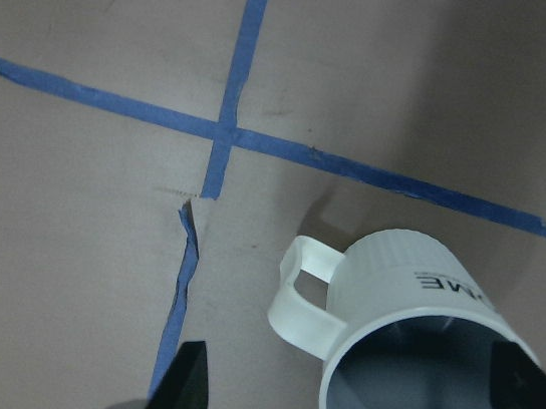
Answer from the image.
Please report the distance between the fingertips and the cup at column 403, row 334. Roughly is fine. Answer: 0.11 metres
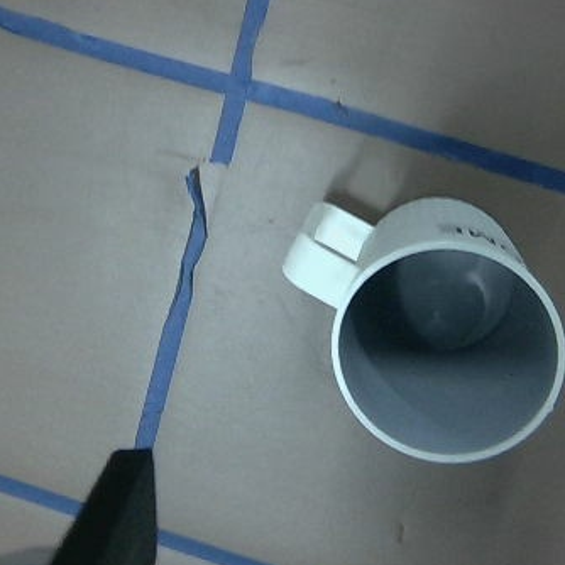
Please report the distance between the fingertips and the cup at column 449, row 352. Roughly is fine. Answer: 0.22 metres
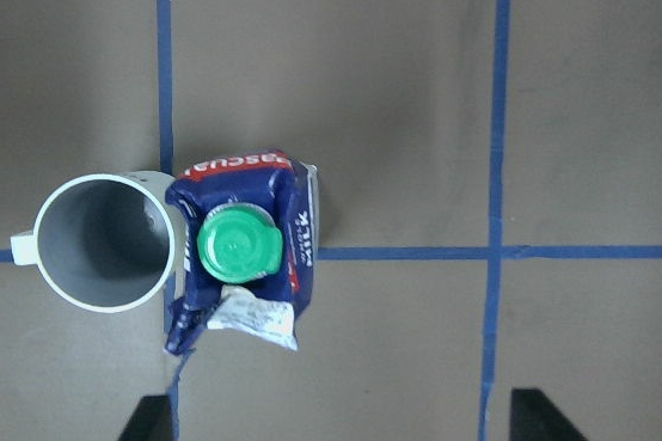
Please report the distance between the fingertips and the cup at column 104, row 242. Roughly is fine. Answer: 0.29 metres
